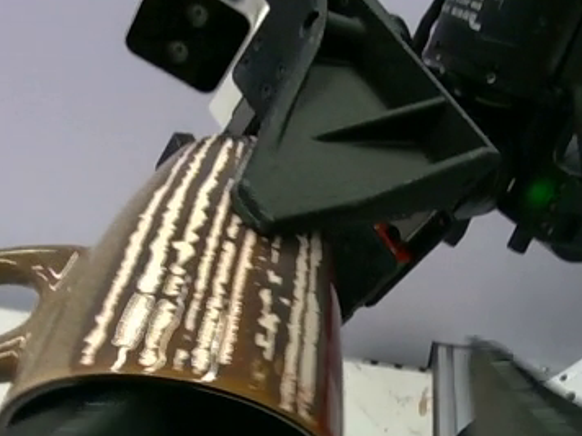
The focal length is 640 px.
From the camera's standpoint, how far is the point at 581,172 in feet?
0.92

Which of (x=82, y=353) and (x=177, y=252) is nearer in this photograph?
(x=82, y=353)

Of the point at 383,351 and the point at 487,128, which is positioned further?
the point at 383,351

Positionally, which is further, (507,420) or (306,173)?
(306,173)

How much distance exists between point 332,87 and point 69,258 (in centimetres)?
8.6

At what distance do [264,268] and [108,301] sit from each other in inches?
1.20

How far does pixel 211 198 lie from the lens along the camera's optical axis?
144 mm

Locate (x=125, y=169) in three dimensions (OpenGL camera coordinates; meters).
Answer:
(-0.187, 0.054, -0.757)

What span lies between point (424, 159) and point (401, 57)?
32 mm

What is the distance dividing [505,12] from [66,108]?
1.928ft

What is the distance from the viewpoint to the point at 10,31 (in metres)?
0.72

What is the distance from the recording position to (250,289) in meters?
0.12

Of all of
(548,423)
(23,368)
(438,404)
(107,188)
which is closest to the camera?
(548,423)

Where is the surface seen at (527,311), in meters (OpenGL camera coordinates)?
(0.282, -0.110, -0.731)

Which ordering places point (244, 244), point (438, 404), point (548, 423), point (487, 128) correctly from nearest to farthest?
point (548, 423) → point (244, 244) → point (487, 128) → point (438, 404)

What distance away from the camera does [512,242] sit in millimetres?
309

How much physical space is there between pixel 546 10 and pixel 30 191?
67.9 cm

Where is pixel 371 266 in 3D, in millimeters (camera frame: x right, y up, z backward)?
(27, -17, -213)

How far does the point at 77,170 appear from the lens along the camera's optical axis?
0.77 m

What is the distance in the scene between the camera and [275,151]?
0.15 m

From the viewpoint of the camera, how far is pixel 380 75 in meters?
0.20

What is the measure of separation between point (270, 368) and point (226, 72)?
0.19m

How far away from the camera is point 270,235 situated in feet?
0.45
